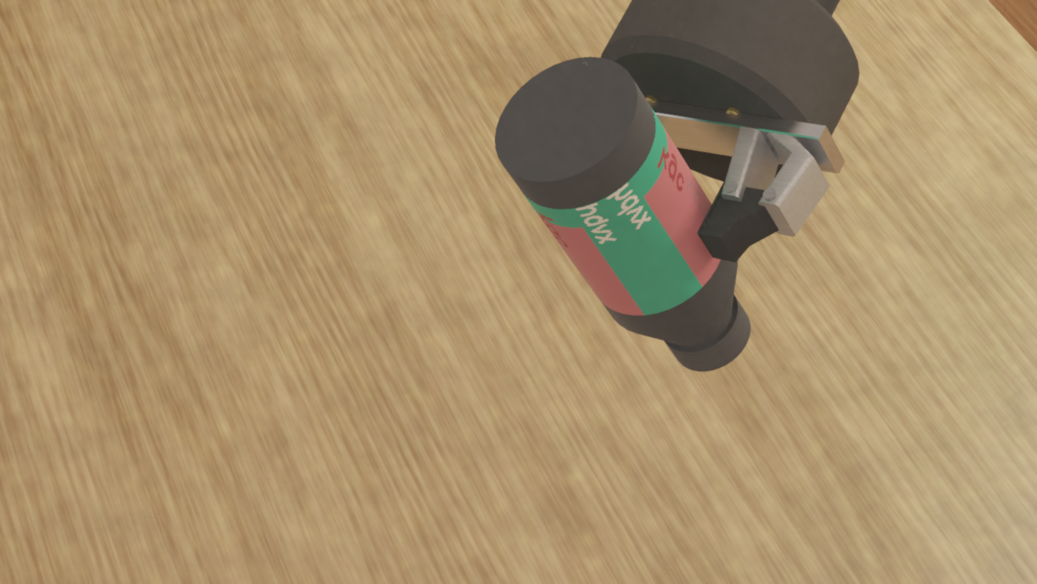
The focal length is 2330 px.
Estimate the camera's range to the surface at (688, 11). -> 30.8 in
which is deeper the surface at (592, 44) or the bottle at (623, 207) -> the surface at (592, 44)
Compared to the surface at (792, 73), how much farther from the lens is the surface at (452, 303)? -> 60.0 in
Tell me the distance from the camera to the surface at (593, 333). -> 89.6 in
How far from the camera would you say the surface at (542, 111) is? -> 29.6 in
